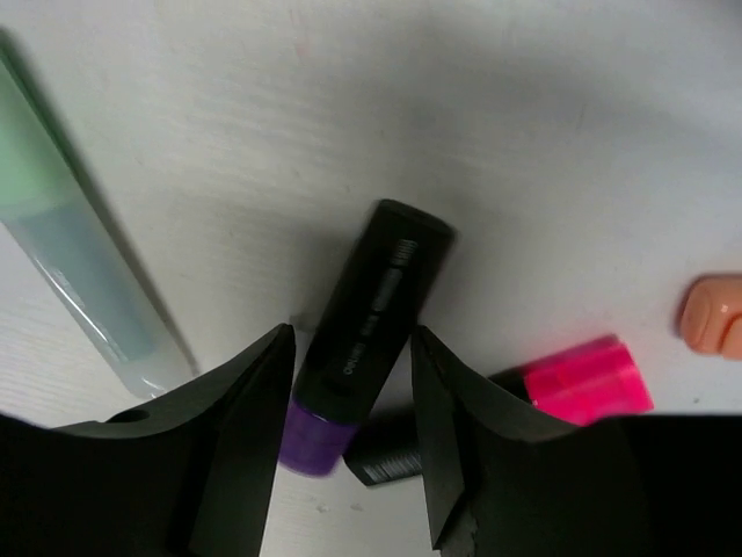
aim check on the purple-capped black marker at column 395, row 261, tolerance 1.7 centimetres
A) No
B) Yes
A
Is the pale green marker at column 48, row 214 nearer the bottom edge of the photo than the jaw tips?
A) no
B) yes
A
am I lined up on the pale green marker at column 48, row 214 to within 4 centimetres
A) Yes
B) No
B
